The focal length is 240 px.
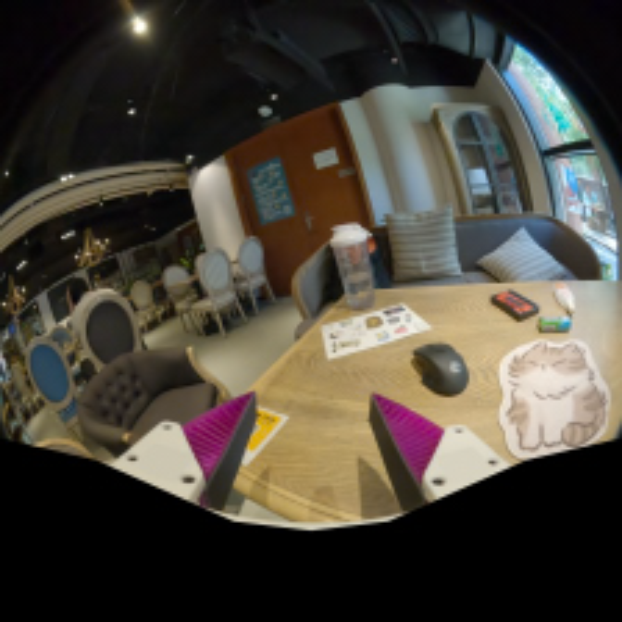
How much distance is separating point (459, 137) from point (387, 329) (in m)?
2.336

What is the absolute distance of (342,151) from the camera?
8.147 ft

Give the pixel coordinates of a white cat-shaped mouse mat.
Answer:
[551,404]

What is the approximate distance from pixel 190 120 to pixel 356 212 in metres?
2.768

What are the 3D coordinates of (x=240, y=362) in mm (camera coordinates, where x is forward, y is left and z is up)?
(2213, 679, -497)

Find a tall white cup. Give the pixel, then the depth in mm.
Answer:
[354, 267], 587 mm

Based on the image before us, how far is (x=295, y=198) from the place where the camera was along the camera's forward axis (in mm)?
3011

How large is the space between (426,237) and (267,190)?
2.549 m

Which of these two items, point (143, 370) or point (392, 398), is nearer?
point (392, 398)

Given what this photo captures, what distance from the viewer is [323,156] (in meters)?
2.599

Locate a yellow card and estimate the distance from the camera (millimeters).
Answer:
(267, 426), 327 millimeters

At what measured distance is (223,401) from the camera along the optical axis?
3.300ft

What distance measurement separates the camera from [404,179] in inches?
89.19

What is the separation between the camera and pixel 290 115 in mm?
2270

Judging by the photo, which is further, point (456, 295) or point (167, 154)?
point (167, 154)

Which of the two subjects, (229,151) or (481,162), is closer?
(481,162)

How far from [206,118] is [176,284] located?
2487 millimetres

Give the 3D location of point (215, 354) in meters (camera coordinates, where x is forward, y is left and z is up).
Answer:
(2.522, 1.067, -0.487)

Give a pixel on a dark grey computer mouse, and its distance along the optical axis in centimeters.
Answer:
[442,365], 29.8 centimeters

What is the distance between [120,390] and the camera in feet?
2.645

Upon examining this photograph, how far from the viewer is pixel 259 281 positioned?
11.166 ft

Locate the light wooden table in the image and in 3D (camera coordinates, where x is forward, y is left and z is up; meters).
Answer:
[334, 404], at (0.342, -0.034, -0.140)

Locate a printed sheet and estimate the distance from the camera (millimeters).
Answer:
(373, 331), 510 millimeters
